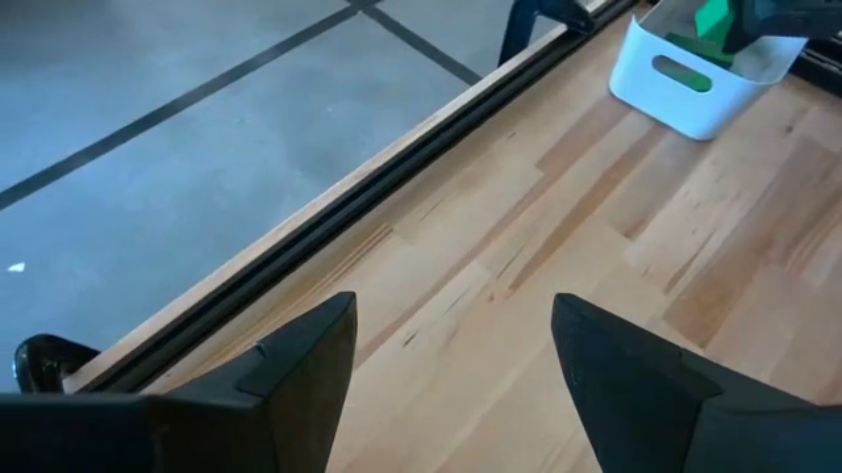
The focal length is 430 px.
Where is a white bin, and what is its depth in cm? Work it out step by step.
Pixel: (697, 112)
Opposite edges: (624, 41), (761, 93)
Size in pixels = √((761 − 624)² + (93 − 41)²) = 147 px
Physical size ≈ 12.7 cm
Distance from the camera = focal length × physical size ÷ size in pixels = 430 × 12.7 ÷ 147 = 37.1 cm
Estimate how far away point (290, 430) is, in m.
0.066
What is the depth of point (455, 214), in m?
0.384
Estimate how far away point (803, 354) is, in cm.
32.9
